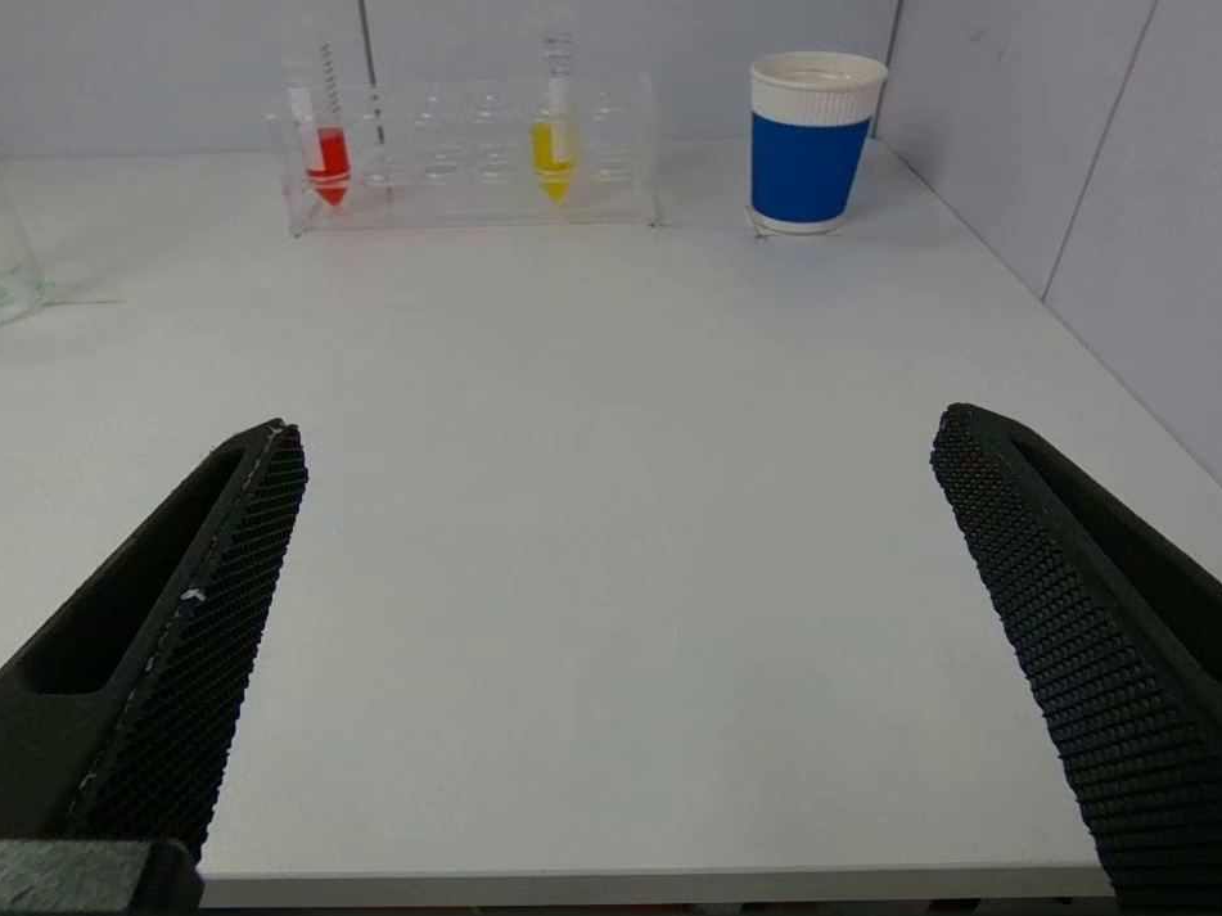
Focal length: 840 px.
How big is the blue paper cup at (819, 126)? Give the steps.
Real size ≈ 11.0 cm
Edge pixels: (819, 52), (819, 231)
Size in the image = 231 - 52 = 179 px
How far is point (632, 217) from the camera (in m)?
0.541
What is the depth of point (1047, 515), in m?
0.095
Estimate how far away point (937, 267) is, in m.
0.479
